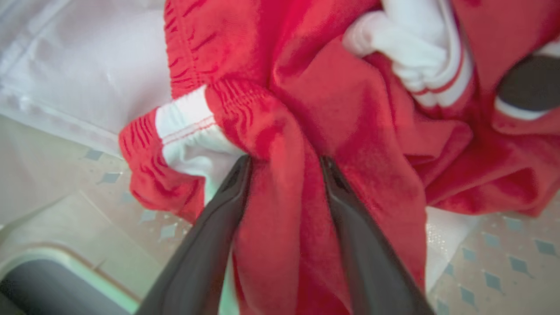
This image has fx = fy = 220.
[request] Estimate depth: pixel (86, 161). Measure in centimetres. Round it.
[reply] 9 cm or so.
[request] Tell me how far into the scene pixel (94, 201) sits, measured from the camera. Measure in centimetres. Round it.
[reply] Depth: 9 cm.
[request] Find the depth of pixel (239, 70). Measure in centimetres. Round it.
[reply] It's about 10 cm away.
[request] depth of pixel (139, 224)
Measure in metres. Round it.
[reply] Depth: 0.09 m.
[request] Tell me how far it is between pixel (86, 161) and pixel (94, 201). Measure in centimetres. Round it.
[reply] That's roughly 2 cm.
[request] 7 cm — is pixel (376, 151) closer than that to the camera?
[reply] No.
